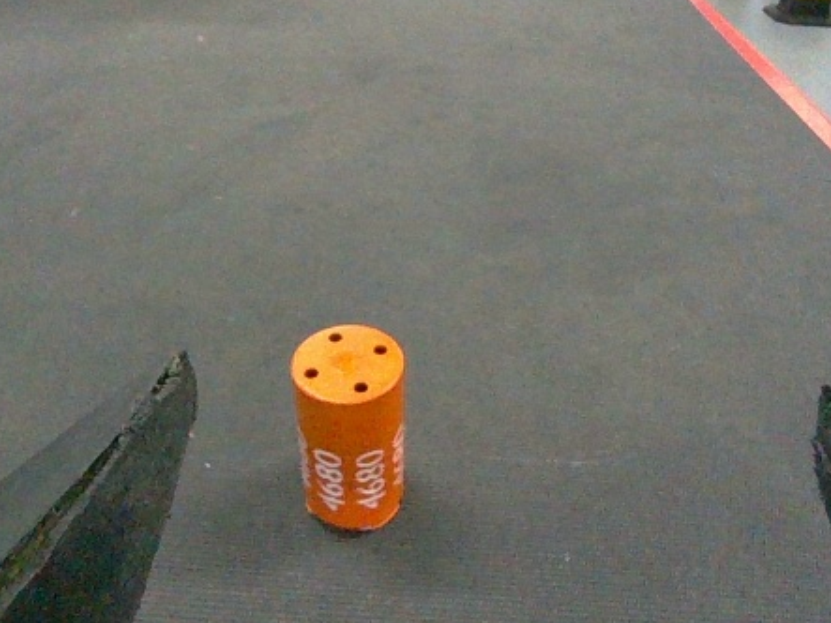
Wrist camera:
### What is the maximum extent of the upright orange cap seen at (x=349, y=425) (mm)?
approximately 89 mm

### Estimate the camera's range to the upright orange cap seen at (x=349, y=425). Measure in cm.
approximately 28.9 cm

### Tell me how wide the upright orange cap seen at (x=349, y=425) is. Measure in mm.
approximately 43 mm

